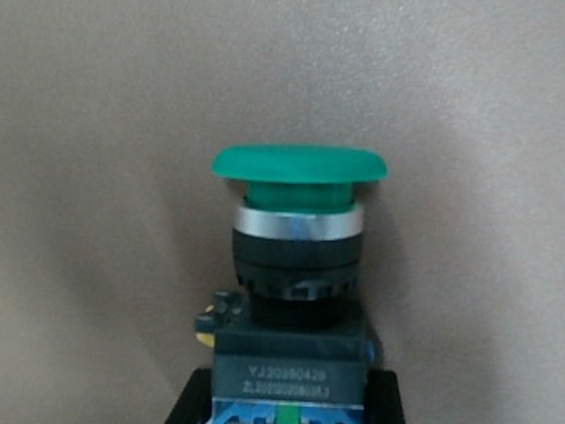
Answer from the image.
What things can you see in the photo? A mushroom-style push button with a dark switch body and the dark tips of a gripper are seen against a plain greyish-beige surface.
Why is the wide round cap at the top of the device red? It's green, not red.
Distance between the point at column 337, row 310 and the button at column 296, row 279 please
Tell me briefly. Estimated: 0.6in.
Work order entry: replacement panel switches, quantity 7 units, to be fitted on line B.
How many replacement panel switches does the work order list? The work order lists 7 units.
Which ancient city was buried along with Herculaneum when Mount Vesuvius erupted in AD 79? Pompeii was buried by the eruption of Mount Vesuvius in AD 79.
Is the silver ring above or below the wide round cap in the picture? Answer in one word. Below
